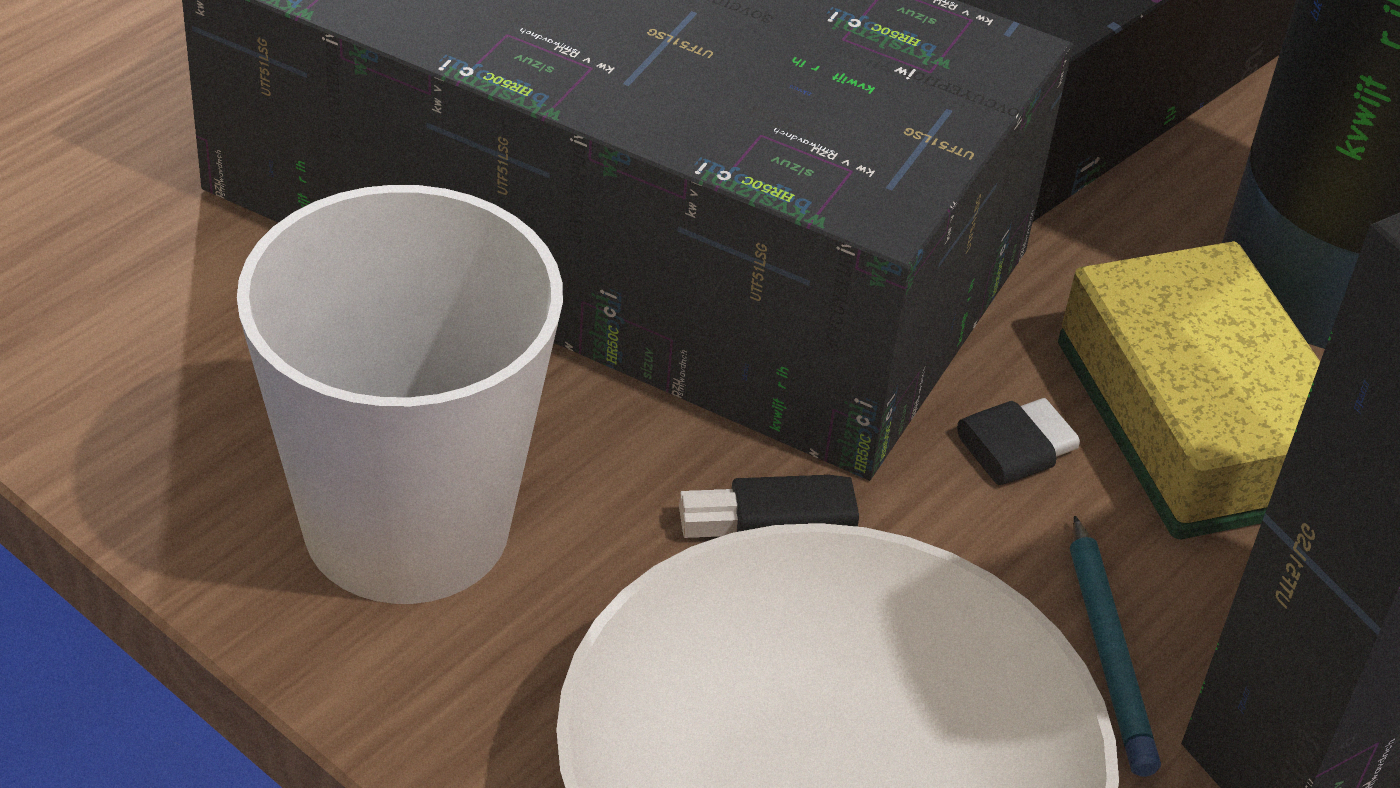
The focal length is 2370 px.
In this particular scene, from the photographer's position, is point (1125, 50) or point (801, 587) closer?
point (801, 587)

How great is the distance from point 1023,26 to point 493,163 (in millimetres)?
163

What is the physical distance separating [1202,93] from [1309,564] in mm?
297

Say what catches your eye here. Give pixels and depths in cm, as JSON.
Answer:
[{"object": "pen", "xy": [1114, 653], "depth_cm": 63.4}]

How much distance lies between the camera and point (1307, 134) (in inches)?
27.38

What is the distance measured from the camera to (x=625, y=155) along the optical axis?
648mm

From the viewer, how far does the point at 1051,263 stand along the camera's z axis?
75.5 cm

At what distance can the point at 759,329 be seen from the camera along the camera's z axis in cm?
66.5

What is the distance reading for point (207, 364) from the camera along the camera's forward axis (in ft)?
2.285

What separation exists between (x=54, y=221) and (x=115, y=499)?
0.393 feet

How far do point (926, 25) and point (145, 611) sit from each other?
0.918 feet

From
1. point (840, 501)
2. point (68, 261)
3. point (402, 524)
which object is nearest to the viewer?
point (402, 524)

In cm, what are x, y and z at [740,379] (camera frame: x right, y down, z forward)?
(1.2, -0.4, 68.2)

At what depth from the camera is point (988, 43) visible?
2.275 ft

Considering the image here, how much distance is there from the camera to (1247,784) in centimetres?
60.3

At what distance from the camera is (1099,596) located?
2.126ft

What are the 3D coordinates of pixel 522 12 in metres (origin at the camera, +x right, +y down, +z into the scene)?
(-0.052, -0.111, 0.688)

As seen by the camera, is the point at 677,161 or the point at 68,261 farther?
the point at 68,261
